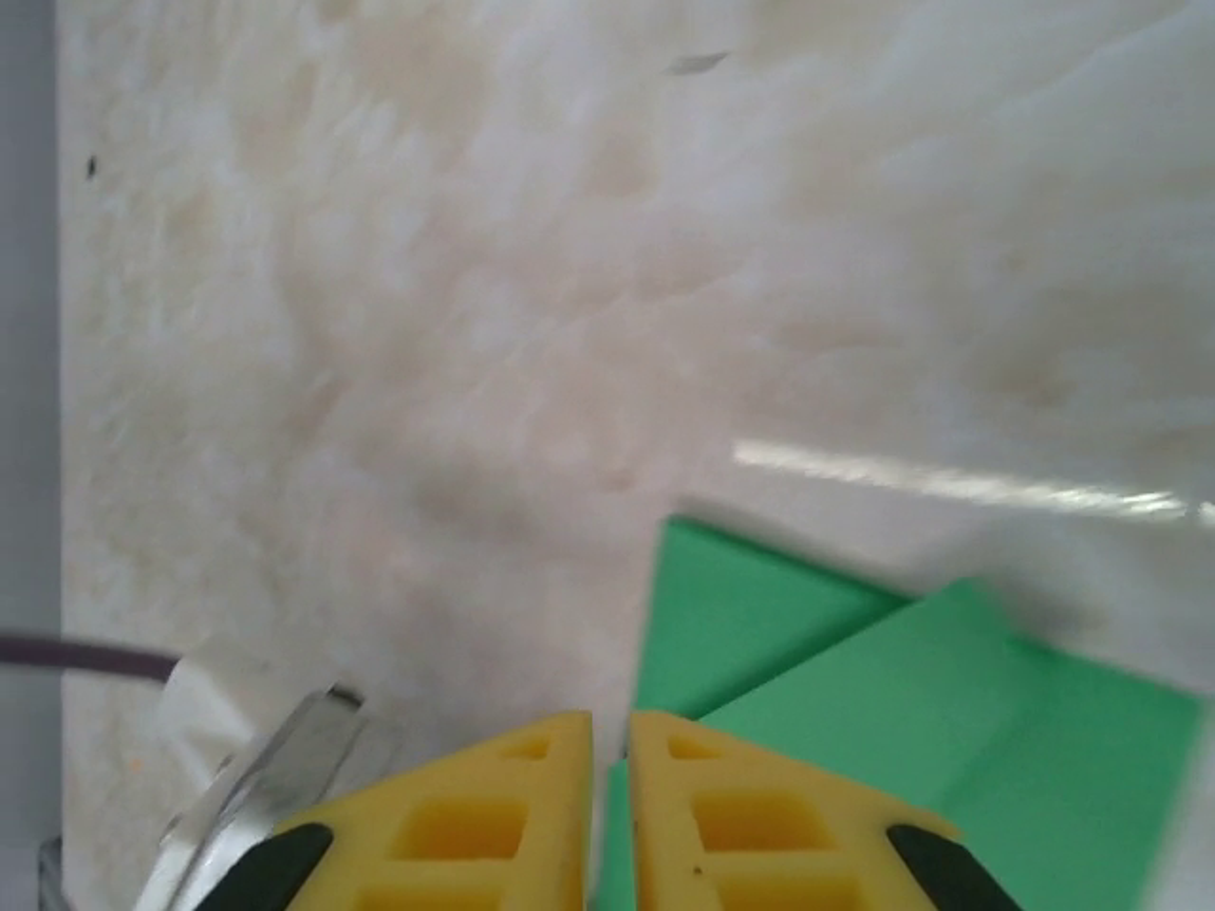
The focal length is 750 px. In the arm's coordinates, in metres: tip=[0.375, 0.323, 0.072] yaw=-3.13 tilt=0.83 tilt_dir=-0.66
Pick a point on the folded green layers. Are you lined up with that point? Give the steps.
Folded green layers: at (893, 703)
Where the gripper would land if lowered vertically: (813, 662)
Error right in the picture ≈ 0.014 m
Error up in the picture ≈ -0.005 m
Picture right, in the arm's axes = (cos(yaw), sin(yaw)) = (cos(-3.13), sin(-3.13)) = (-1.000, -0.012)
Picture up, in the arm's axes = (-sin(yaw), cos(yaw)) = (0.012, -1.000)
Move = error right × picture right + error up × picture up = 0.014 × (-1.000, -0.012) + (-0.005) × (0.012, -1.000) = (-0.014, 0.005) m
Goal = tip + move = (0.375, 0.323) + (-0.014, 0.005) = (0.361, 0.328) m
Length of the move = √((-0.014)² + 0.005²) = 0.015 m
Lined up (within 0.02 m)? 0.015 < 0.02, so yes
